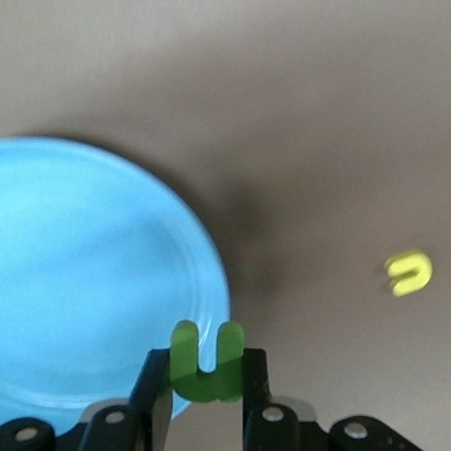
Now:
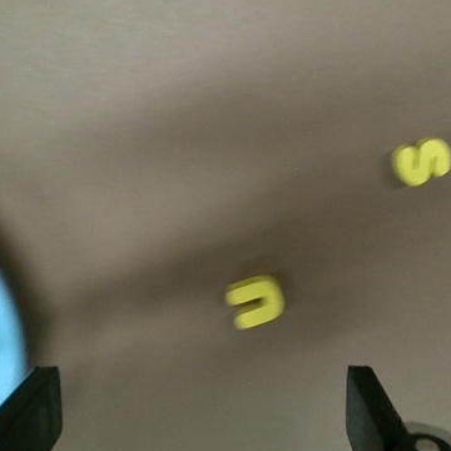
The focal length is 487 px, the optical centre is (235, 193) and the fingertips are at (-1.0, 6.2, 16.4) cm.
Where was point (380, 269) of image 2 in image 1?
out of view
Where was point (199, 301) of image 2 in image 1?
[365, 269]
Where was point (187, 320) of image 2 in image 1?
[351, 286]
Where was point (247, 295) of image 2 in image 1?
[403, 267]
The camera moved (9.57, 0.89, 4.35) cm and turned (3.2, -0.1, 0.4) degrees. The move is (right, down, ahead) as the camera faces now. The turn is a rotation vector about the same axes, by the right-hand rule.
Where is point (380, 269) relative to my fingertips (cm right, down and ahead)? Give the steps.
In image 1: out of view, so can't triangulate
Depth ≈ 25.2 cm
Right of the camera = (x − centre x) × depth / focal length = (380 − 235) × 25.2 / 487 = 7.5 cm
Down from the camera = (y − centre y) × depth / focal length = (269 − 193) × 25.2 / 487 = 3.9 cm
From the fingertips = (right, down, depth) − fingertips = (7.5, 3.9, 25.2) − (-1.0, 6.2, 16.4) = (8.5, -2.3, 8.8) cm
Between the fingers? no
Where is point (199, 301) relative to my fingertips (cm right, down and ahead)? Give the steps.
In image 1: (365, 269)
Lens distortion: small
Corrected for the turn = (365, 269) rotated by (-3.2, 0.1, -0.4) degrees = (368, 296)
Parallax in x = 368 − 199 = 169 px
Pixels from centre = 368 − 235 = 133 px
Depth = (focal length × move right − pixels from centre × move ahead) / parallax = (487 × 9.57 − 133 × 4.35) / 169 = (4660.59 − 578.55) / 169 = 4082.04 / 169 = 24.2 cm
Right of the camera = (x − centre x) × depth / focal length = (199 − 235) × 24.2 / 487 = -1.8 cm
Down from the camera = (y − centre y) × depth / focal length = (301 − 193) × 24.2 / 487 = 5.4 cm
From the fingertips = (right, down, depth) − fingertips = (-1.8, 5.4, 24.2) − (-1.0, 6.2, 16.4) = (-0.8, -0.8, 7.8) cm
Between the fingers? no
